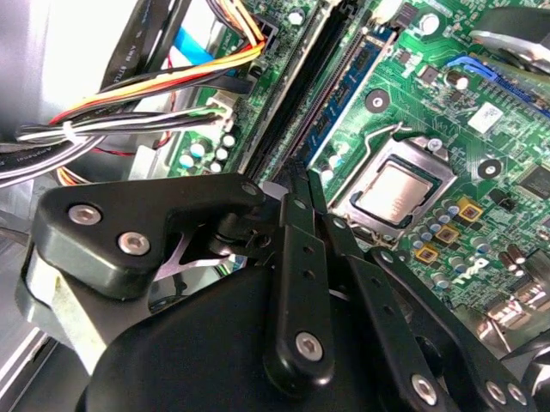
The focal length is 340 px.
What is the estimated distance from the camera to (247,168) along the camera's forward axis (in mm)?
186

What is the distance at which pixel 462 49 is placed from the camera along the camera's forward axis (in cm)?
15.3

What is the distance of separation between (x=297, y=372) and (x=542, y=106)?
0.526 feet

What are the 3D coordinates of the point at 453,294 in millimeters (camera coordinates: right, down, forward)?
(125, 64, 236)

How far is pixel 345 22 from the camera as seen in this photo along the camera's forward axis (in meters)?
0.15

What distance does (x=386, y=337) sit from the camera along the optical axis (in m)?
0.08

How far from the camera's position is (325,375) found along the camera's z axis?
0.203 feet

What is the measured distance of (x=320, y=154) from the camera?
0.19m

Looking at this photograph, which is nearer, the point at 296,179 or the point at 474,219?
the point at 296,179

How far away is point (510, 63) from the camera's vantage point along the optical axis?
131 mm

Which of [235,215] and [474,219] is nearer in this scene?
[235,215]

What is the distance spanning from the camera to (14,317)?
176 mm

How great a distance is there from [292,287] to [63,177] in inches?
5.99

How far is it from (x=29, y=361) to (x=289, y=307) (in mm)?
173

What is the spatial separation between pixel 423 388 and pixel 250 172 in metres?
0.14

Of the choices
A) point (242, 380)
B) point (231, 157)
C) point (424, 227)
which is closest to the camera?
point (242, 380)

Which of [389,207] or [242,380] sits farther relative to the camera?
[389,207]

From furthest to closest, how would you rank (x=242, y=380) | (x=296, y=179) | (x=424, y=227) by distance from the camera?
(x=424, y=227) > (x=296, y=179) > (x=242, y=380)

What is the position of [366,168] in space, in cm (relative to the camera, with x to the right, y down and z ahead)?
(5.0, -1.9, 18.5)

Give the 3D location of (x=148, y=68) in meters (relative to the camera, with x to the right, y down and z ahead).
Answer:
(-0.046, -0.050, 0.124)

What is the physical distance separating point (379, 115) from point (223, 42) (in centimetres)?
8.5

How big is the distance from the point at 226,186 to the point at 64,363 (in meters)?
0.19

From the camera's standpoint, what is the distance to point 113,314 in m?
0.07
